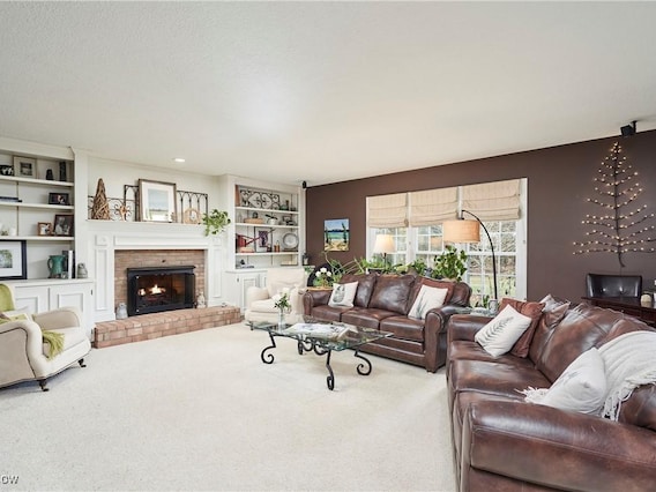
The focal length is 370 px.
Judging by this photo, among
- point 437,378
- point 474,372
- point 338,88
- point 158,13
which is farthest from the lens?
point 437,378

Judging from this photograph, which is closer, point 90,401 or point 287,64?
point 287,64

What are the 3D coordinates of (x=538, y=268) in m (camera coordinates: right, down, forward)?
(2.80, 0.30, 4.89)

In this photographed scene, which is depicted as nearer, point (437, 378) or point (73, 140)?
point (437, 378)

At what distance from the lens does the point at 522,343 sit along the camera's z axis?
284cm

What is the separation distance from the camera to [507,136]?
14.1 ft

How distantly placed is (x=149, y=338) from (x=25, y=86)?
3.37 metres

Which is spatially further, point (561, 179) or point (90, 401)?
point (561, 179)

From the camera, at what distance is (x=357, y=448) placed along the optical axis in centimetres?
232

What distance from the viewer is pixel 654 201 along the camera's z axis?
13.3ft

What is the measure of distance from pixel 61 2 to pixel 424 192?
5.08 m

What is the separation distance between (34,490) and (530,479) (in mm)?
2409

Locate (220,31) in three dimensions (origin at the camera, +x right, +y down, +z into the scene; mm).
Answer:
(-641, -1269, 2154)

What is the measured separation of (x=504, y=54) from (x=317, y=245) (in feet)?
18.2

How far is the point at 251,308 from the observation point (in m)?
5.43

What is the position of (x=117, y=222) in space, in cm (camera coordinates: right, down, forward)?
(-309, -35, 531)

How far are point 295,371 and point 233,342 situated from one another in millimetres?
1495

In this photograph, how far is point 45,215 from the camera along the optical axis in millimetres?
4903

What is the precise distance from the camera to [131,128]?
394cm

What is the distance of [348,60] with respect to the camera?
8.18 feet

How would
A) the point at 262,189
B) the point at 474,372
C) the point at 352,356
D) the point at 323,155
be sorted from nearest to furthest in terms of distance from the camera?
the point at 474,372
the point at 352,356
the point at 323,155
the point at 262,189

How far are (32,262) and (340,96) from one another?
4611 mm

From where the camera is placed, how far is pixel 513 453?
1353mm
